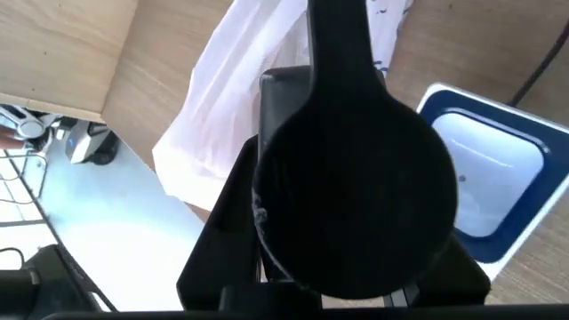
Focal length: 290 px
**Question:** distance camera the spot at (119, 271)
(in cm) Say it as you would aloud.
**Answer:** One hundred sixty-nine centimetres

**Question:** What's the distance to the spot at (209, 192) from the camera position, in cm? Say it as you would aloud.
**Answer:** Twenty-seven centimetres

**Question:** Is the distance from the camera to the spot at (126, 284) greater than the distance to the spot at (176, 68)?
**Answer:** Yes

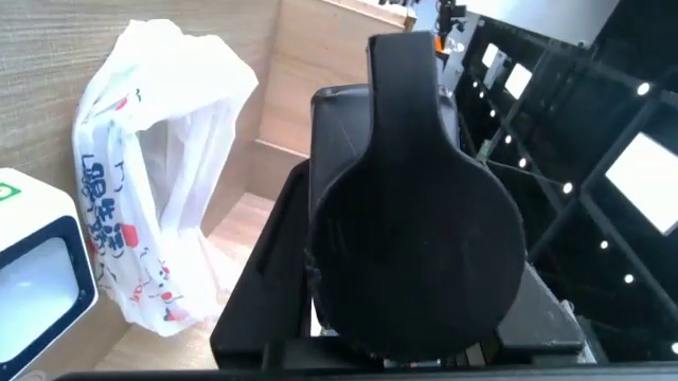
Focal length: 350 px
**Question:** distance camera the spot at (33, 332)
(in cm) Say it as you would aloud.
**Answer:** Twenty-four centimetres

**Question:** What's the distance to the spot at (194, 261) from the camera position, in cm? Say it as you would aloud.
**Answer:** Forty-nine centimetres

**Question:** Is the distance from the camera to the spot at (206, 187) greater than the distance to the spot at (311, 71)?
**Answer:** No

